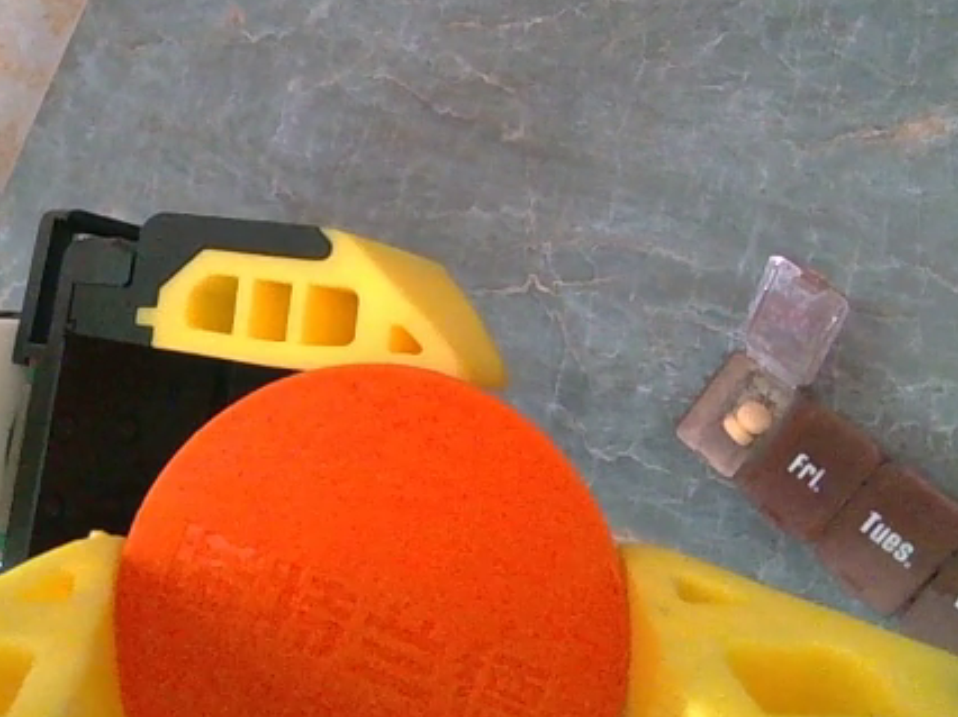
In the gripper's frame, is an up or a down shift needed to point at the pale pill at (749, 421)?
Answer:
down
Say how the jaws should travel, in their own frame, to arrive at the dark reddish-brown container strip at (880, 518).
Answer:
right: 14.7 centimeters / down: 10.9 centimeters / forward: 13.1 centimeters
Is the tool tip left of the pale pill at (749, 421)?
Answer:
yes
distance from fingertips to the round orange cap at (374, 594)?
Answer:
~1.2 centimeters
